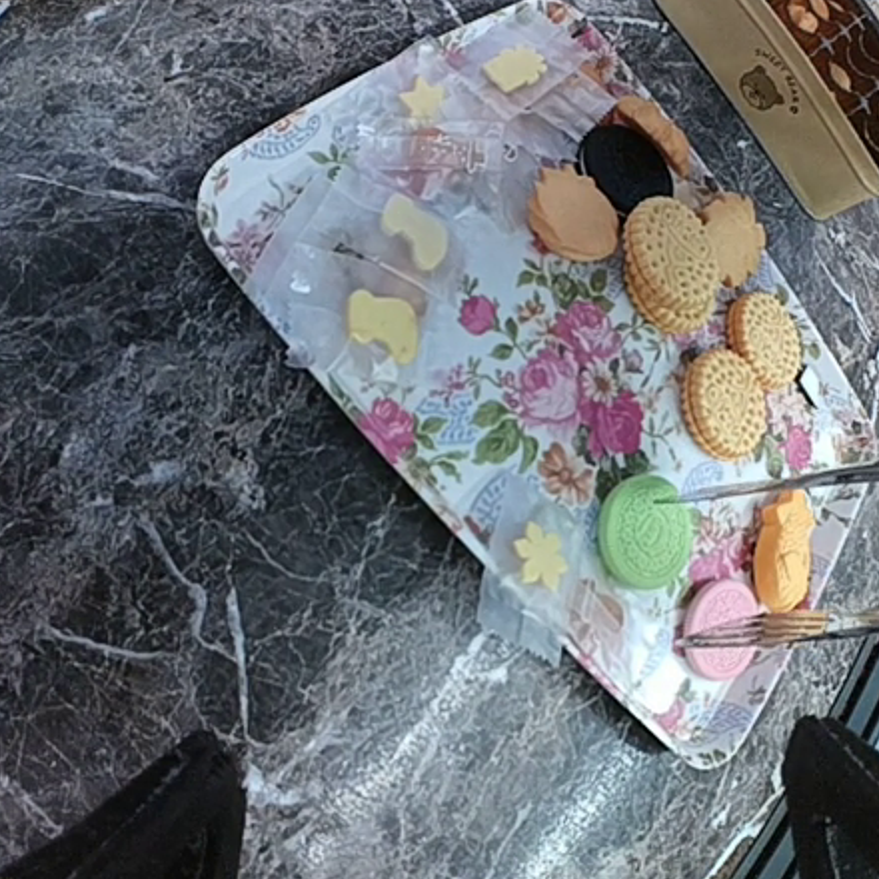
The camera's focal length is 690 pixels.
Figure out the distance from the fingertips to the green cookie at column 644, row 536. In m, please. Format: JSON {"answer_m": 0.171}
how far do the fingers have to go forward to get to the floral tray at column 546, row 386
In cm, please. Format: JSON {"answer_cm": 17.0}
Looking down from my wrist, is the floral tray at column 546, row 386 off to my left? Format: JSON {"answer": false}
